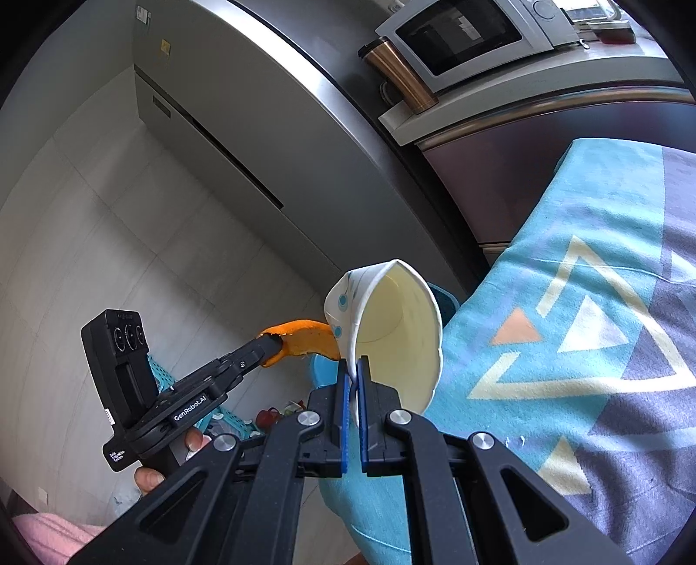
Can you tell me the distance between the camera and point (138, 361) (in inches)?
6.43

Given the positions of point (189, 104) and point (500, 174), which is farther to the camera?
point (189, 104)

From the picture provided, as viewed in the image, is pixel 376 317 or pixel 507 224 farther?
pixel 507 224

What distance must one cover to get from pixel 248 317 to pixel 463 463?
4.357ft

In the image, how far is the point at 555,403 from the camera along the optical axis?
10.2 cm

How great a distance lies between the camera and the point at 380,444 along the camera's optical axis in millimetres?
70

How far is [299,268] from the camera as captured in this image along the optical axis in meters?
1.319

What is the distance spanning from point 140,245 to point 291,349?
123.1 cm

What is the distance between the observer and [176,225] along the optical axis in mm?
1049

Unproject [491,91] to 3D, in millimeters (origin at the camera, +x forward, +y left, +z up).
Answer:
(300, -240, 356)

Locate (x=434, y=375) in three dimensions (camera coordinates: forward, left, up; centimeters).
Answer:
(13.4, -4.5, -4.0)

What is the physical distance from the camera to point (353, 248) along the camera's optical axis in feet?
2.803

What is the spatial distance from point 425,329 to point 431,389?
3.3cm

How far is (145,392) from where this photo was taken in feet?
0.494

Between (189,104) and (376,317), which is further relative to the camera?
(189,104)

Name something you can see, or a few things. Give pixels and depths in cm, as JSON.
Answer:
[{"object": "patterned tablecloth", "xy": [566, 304], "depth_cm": 12.9}, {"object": "crumpled dotted paper cup", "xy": [392, 330], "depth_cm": 15.3}]

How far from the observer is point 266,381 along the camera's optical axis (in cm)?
134.0

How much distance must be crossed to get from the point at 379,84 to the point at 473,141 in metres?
0.296
